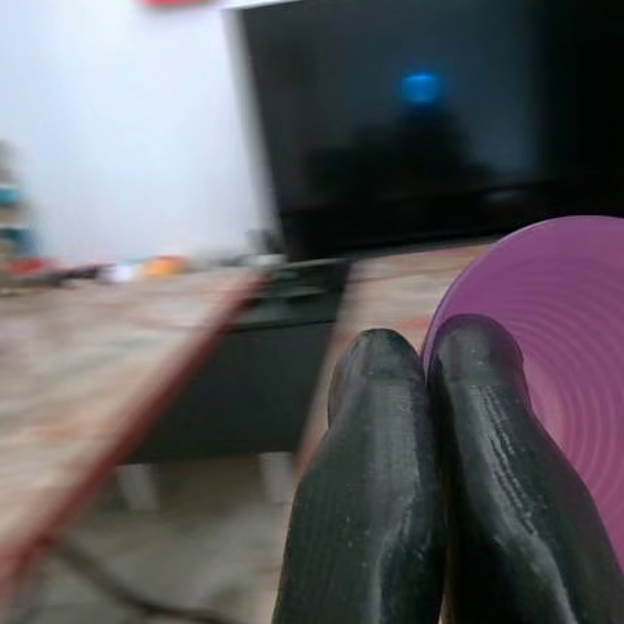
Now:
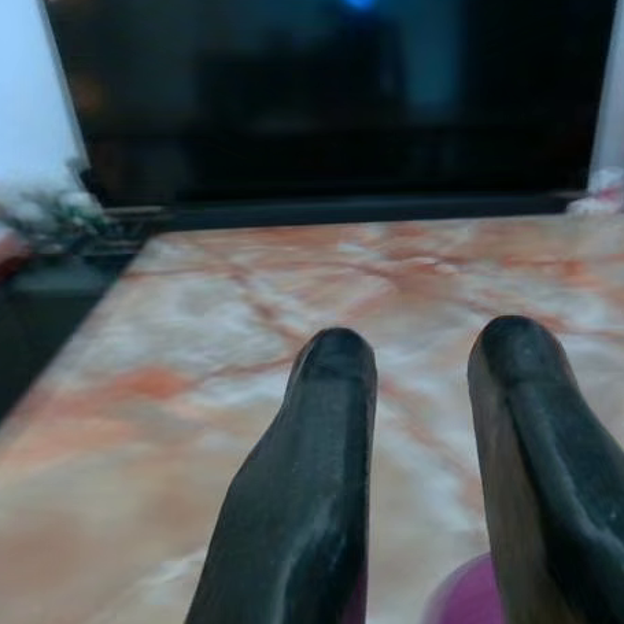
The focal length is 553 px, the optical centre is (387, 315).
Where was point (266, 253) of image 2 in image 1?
[447, 265]
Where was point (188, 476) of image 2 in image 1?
hidden
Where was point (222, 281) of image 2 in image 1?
[424, 281]
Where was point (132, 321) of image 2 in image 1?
[375, 304]
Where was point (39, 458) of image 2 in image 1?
hidden
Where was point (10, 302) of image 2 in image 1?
[231, 333]
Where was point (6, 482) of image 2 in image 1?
hidden
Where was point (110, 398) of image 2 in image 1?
hidden
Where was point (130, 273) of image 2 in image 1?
[354, 283]
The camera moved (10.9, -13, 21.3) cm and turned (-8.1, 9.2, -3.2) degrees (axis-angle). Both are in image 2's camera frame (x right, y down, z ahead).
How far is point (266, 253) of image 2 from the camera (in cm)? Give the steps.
Same point in image 1: (447, 265)
Lens distortion: small
Without the rotation = (447, 265) rotated by (8.1, -9.2, 3.2) degrees = (363, 186)
Disparity in x = 363 - 266 = 97 px
Pixels from centre = 363 - 387 = -24 px
Depth = (focal length * move right - pixels from centre * move ahead) / disparity = (553 * 10.9 - (-24) * 21.3) / 97 = (6027.7 - (-511.2)) / 97 = 6538.9 / 97 = 67.4 cm
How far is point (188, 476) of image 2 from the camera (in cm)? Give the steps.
Same point in image 1: hidden, so can't triangulate
Depth ≈ 33.9 cm
